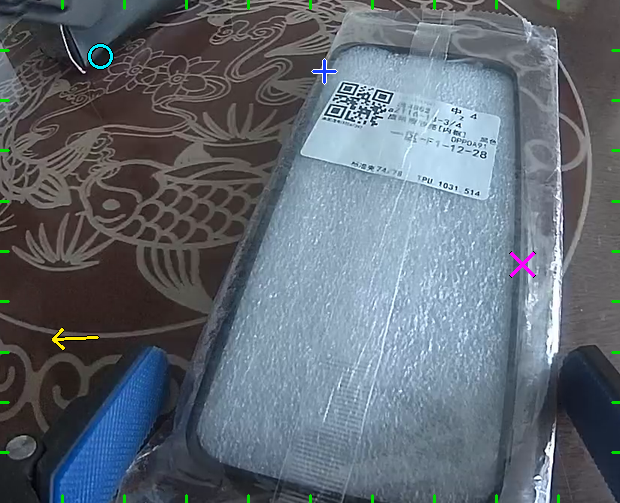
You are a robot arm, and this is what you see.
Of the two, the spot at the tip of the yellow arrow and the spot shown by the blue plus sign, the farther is the spot shown by the blue plus sign.
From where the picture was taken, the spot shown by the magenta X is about 112 mm away.
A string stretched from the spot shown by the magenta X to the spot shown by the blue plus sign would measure 100 mm.
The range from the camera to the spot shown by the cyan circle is 205 mm.
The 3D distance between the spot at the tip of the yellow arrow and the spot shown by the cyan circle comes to 148 mm.
